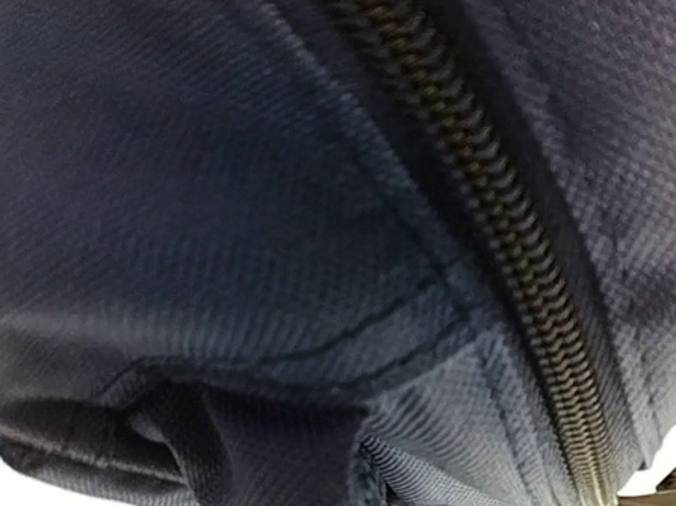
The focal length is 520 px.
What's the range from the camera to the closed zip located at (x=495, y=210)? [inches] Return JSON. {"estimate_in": 2.4}
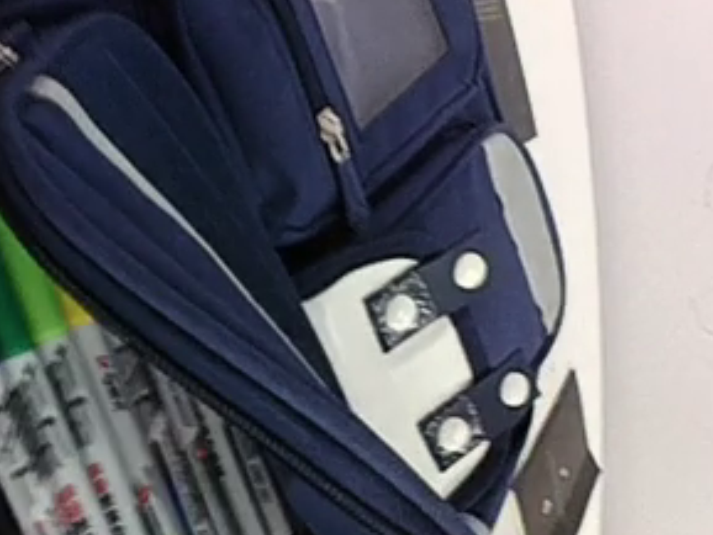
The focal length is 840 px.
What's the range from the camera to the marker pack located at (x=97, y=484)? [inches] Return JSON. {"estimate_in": 7.3}
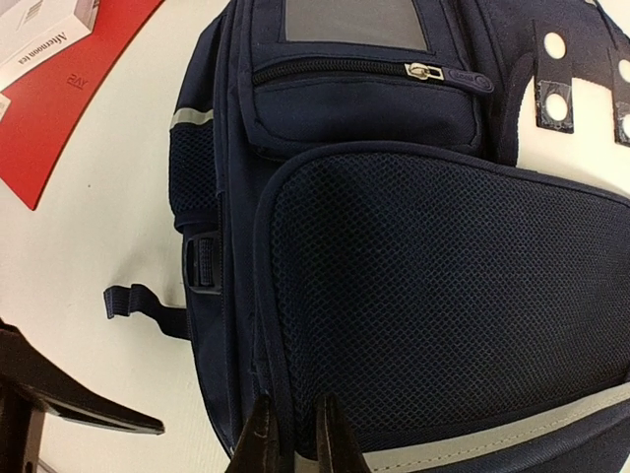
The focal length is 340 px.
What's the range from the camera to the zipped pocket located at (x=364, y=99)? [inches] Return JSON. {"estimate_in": 5.3}
